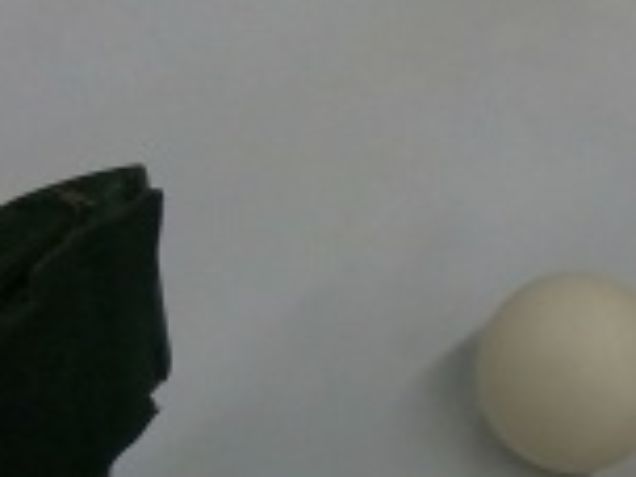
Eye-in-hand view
<question>The small round cream ball at pixel column 575, row 374 — depth? In m, please. Answer in JSON.</question>
<answer>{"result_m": 0.166}</answer>
<question>quick q: pixel column 244, row 161 under 0.57 meters from the cam? Answer in JSON.</question>
<answer>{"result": true}</answer>
<question>How far does pixel column 320, row 269 lie from the point of view of this shot? In m, please. Answer in JSON.</question>
<answer>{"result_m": 0.229}</answer>
<question>Compute the depth of pixel column 60, row 148 in camera coordinates. In m, please. Answer in JSON.</question>
<answer>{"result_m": 0.263}</answer>
